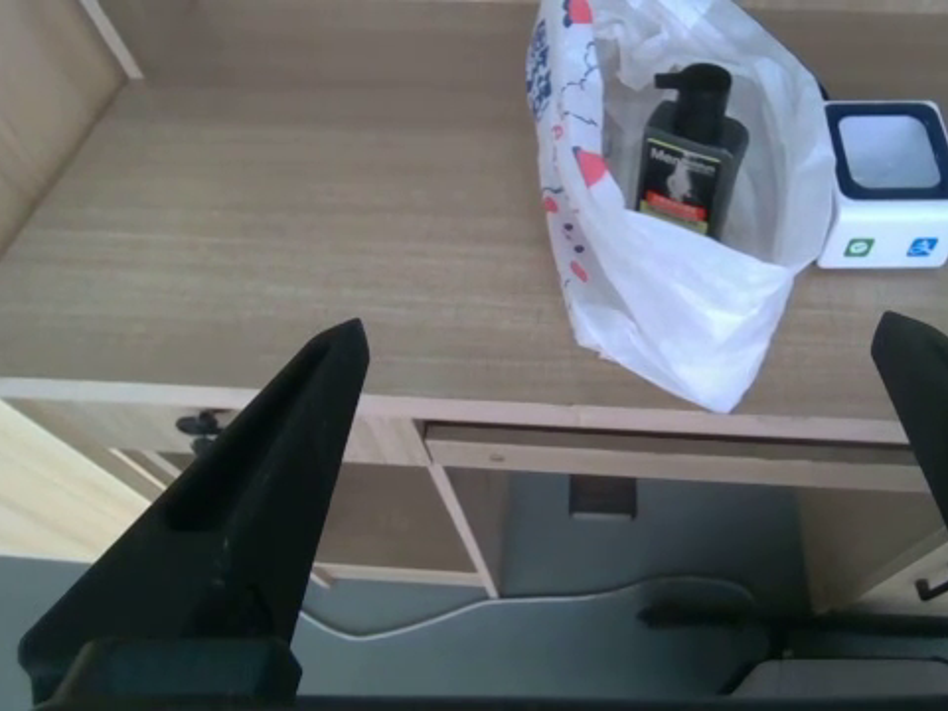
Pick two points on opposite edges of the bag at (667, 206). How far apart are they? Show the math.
Real span ≈ 18.9 cm
Edges: (544, 206), (830, 206)
Apparent span = 830 - 544 = 286 px
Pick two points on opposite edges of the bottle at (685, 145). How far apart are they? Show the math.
Real span ≈ 5.9 cm
Edges: (644, 137), (740, 157)
Apparent span = √((740 - 644)² + (157 - 137)²) = 98 px
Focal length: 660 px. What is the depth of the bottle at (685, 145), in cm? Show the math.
Depth = focal length × real span / apparent span = 660 × 5.9 / 98 = 39.7 cm
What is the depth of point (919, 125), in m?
0.45
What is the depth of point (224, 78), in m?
0.59
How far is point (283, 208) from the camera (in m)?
0.50
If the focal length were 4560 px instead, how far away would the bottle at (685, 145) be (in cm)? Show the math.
Depth = focal length × real span / apparent span = 4560 × 5.9 / 98 = 274.5 cm
